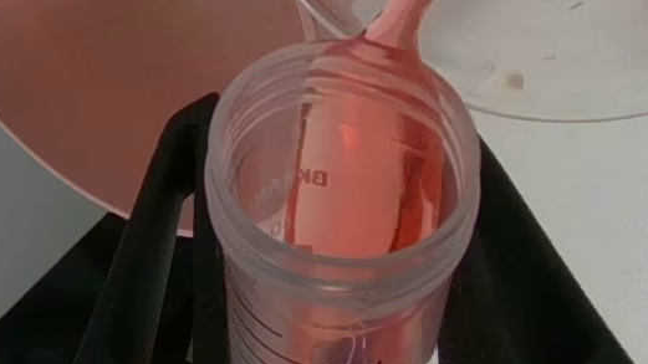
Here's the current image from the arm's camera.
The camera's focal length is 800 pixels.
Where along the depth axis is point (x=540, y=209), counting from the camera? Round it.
11 in from the camera.
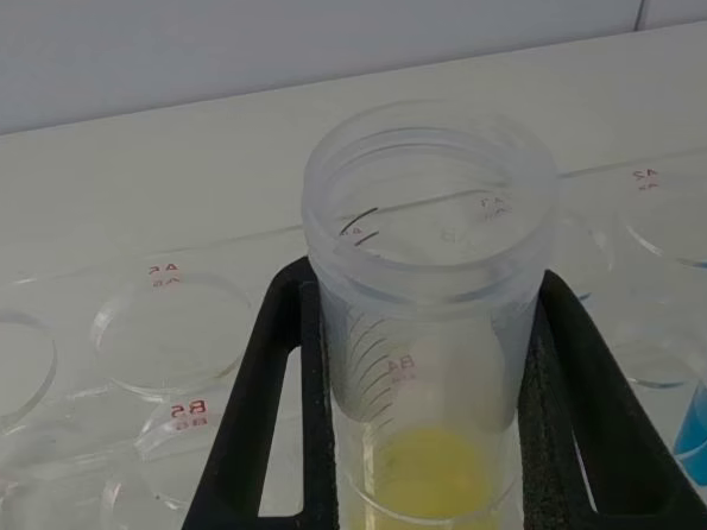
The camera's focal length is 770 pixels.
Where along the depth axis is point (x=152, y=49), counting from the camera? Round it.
12 in from the camera.
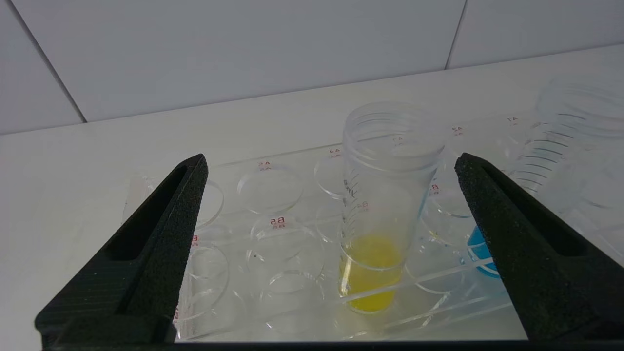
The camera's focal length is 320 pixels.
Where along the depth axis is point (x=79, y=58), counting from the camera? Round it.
11 in from the camera.
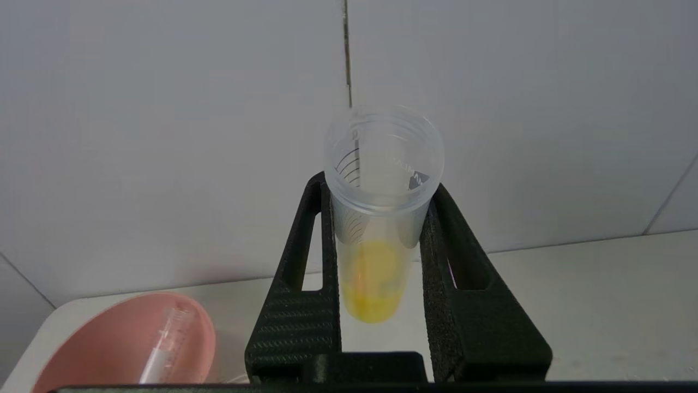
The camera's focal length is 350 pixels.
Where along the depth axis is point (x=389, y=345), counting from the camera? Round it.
15 in from the camera.
